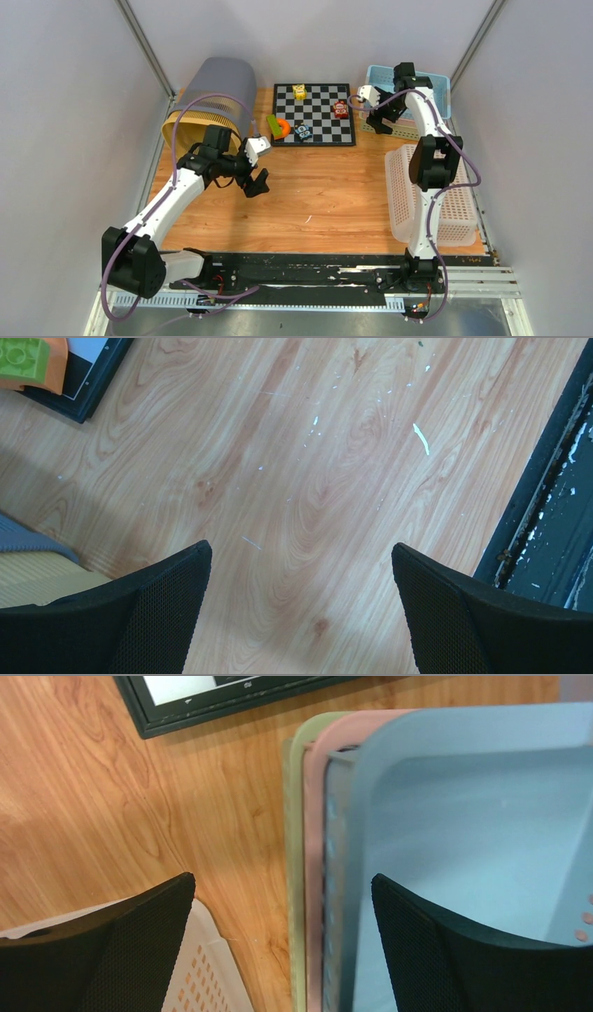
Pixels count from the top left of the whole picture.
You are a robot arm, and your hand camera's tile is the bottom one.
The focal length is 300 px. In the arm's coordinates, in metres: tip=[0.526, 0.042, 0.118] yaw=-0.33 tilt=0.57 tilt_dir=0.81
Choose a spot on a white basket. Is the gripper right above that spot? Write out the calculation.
White basket: at (210, 974)
Spot straight below the gripper: (255, 828)
Error right in the picture ≈ -0.045 m
Error up in the picture ≈ -0.120 m
Picture right, in the arm's axes = (cos(yaw), sin(yaw)) = (cos(-0.33), sin(-0.33)) = (0.946, -0.324)
Picture up, in the arm's axes = (-sin(yaw), cos(yaw)) = (0.324, 0.946)
Move = error right · picture right + error up · picture up = -0.045 · (0.946, -0.324) + (-0.120) · (0.324, 0.946) = (-0.081, -0.099) m
New position = tip + move = (0.526, 0.042) + (-0.081, -0.099) = (0.445, -0.057) m
Length of the move = √((-0.081)² + (-0.099)²) = 0.128 m
Lined up (within 0.02 m)? 0.128 ≥ 0.02, so no
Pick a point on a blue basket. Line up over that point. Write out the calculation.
Blue basket: at (475, 851)
Spot straight below the gripper: (255, 828)
Error right in the picture ≈ 0.121 m
Error up in the picture ≈ 0.004 m
Picture right, in the arm's axes = (cos(yaw), sin(yaw)) = (cos(-0.33), sin(-0.33)) = (0.946, -0.324)
Picture up, in the arm's axes = (-sin(yaw), cos(yaw)) = (0.324, 0.946)
Move = error right · picture right + error up · picture up = 0.121 · (0.946, -0.324) + 0.004 · (0.324, 0.946) = (0.116, -0.035) m
New position = tip + move = (0.526, 0.042) + (0.116, -0.035) = (0.642, 0.007) m
Length of the move = √(0.116² + (-0.035)²) = 0.121 m
Lined up to begin with (within 0.02 m)? 0.121 ≥ 0.02, so no
